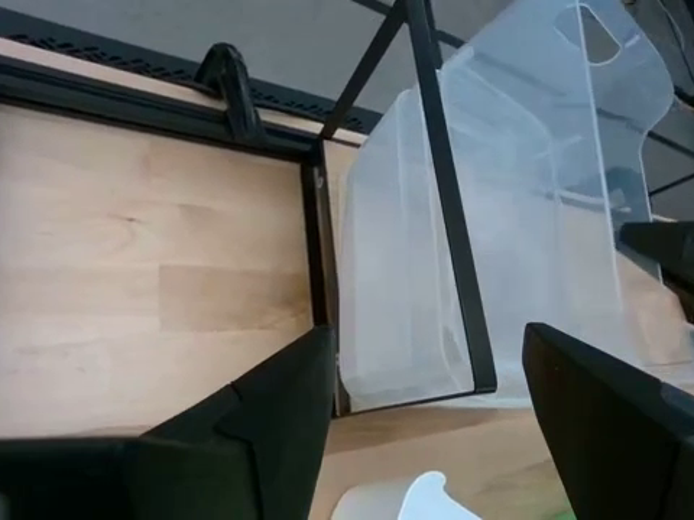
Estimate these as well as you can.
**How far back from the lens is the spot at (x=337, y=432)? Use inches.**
12.8 inches.

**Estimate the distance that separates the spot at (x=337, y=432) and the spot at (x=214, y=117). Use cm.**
23.8 centimetres.

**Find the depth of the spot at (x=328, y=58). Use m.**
1.609 metres.

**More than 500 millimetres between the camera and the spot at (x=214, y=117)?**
No.

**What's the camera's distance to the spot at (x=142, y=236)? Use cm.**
30.4 centimetres.

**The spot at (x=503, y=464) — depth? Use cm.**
39.6 centimetres.

